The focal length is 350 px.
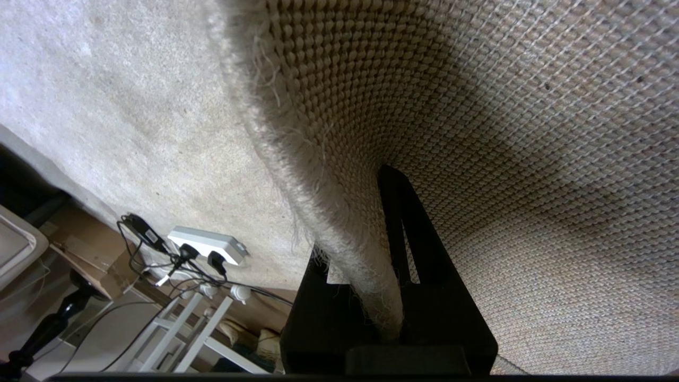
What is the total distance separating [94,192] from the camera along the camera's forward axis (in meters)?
0.80

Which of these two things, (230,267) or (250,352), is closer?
(230,267)

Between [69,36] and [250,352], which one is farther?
[250,352]

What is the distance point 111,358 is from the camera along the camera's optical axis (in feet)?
4.13

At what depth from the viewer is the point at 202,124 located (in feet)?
1.27

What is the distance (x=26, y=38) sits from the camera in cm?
40.7

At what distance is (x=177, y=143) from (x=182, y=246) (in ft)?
1.05

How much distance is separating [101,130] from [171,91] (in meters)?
0.24

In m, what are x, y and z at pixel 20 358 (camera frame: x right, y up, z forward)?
(-0.987, -0.494, 1.078)

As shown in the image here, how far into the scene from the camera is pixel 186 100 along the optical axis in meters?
0.36

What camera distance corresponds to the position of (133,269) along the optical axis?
1116 millimetres

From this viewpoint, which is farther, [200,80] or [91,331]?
[91,331]

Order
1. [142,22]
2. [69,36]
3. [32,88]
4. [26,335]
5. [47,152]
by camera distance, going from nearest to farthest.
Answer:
[142,22]
[69,36]
[32,88]
[47,152]
[26,335]

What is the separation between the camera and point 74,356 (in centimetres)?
125.2

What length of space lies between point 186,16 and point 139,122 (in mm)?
226

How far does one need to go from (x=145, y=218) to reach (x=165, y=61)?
0.55 m

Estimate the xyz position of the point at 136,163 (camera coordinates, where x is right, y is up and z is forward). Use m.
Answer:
(-0.327, 0.059, 0.561)

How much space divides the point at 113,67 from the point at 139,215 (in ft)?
1.61

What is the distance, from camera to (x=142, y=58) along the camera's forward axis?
0.34 metres

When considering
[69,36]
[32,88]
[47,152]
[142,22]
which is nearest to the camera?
[142,22]

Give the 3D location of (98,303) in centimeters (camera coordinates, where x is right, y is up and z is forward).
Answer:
(-87.1, -37.8, 125.8)

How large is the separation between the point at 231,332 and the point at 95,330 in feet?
1.62

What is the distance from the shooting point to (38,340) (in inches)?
44.09
